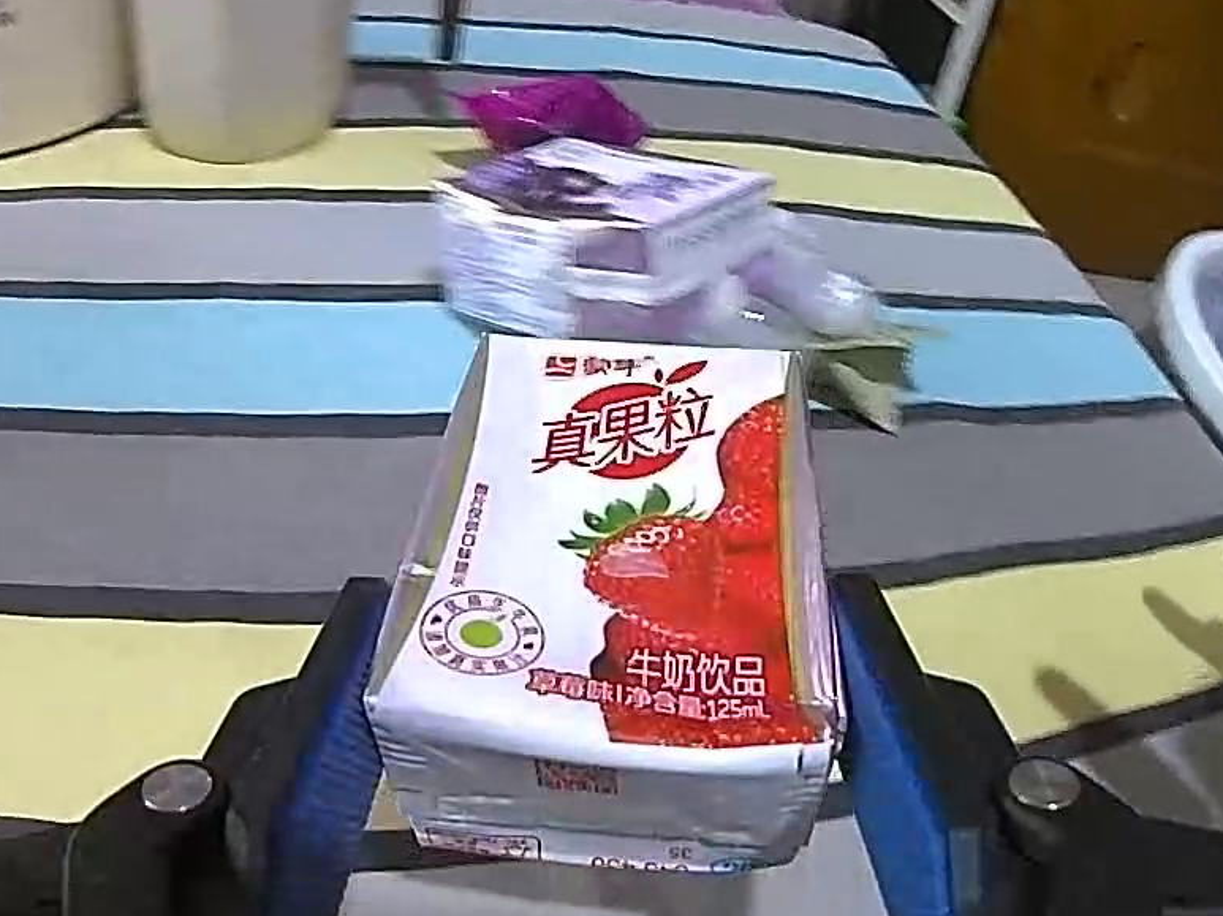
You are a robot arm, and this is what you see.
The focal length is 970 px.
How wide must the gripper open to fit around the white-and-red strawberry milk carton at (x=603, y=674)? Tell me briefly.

I'd put it at 5.1 centimetres.

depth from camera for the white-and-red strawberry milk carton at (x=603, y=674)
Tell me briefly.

That's 10.2 centimetres.

